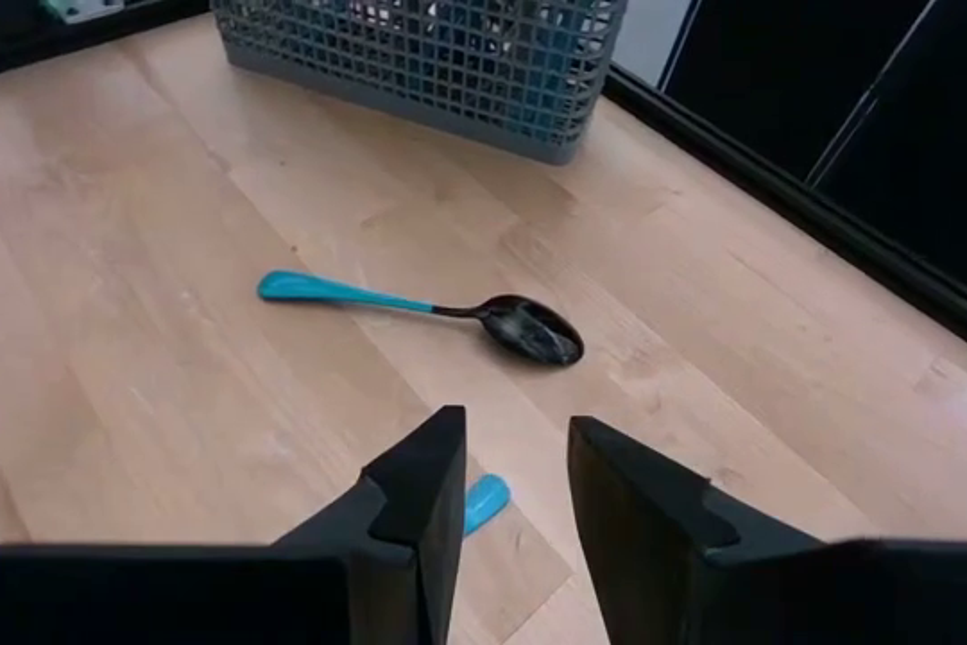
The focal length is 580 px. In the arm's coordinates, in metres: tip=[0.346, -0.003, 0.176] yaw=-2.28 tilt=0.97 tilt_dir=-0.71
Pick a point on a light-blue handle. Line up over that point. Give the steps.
Light-blue handle: at (287, 285)
Where the gripper would land: (493, 603)
Offset right in the picture ≈ -0.120 m
Offset up in the picture ≈ 0.172 m
Picture right, in the arm's axes = (cos(yaw), sin(yaw)) = (cos(-2.28), sin(-2.28)) = (-0.651, -0.759)
Picture up, in the arm's axes = (-sin(yaw), cos(yaw)) = (0.759, -0.651)
Move = offset right · picture right + offset up · picture up = -0.120 · (-0.651, -0.759) + 0.172 · (0.759, -0.651) = (0.209, -0.021) m
New position = tip + move = (0.346, -0.003) + (0.209, -0.021) = (0.555, -0.024) m
Distance to move = √(0.209² + (-0.021)²) = 0.210 m
Lined up already (within 0.02 m)? 0.210 ≥ 0.02, so no
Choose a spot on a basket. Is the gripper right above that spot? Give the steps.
Basket: at (486, 68)
Where the gripper would land: (493, 603)
Offset right in the picture ≈ 0.001 m
Offset up in the picture ≈ 0.330 m
Picture right, in the arm's axes = (cos(yaw), sin(yaw)) = (cos(-2.28), sin(-2.28)) = (-0.651, -0.759)
Picture up, in the arm's axes = (-sin(yaw), cos(yaw)) = (0.759, -0.651)
Move = offset right · picture right + offset up · picture up = 0.001 · (-0.651, -0.759) + 0.330 · (0.759, -0.651) = (0.250, -0.216) m
New position = tip + move = (0.346, -0.003) + (0.250, -0.216) = (0.596, -0.219) m
Distance to move = √(0.250² + (-0.216)²) = 0.330 m
Lined up (within 0.02 m)? 0.330 ≥ 0.02, so no
